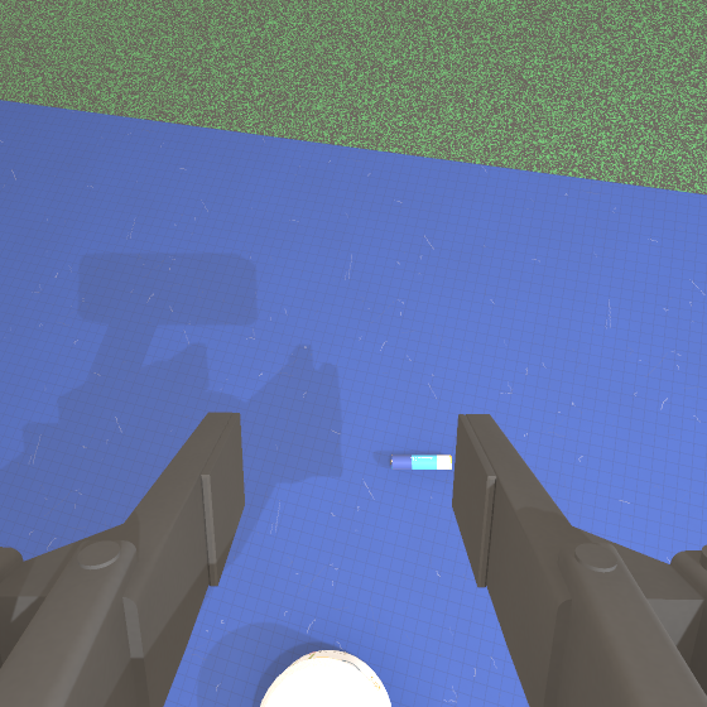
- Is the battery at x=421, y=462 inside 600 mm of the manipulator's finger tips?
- Yes.
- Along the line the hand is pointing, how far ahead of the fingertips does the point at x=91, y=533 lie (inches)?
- Roughly 10.3 in.
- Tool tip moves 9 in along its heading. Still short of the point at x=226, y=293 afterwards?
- Yes.
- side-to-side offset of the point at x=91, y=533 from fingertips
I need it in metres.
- Left 0.201 m.
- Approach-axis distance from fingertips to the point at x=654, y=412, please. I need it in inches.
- Roughly 10.5 in.
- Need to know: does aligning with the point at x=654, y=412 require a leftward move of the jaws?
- No.
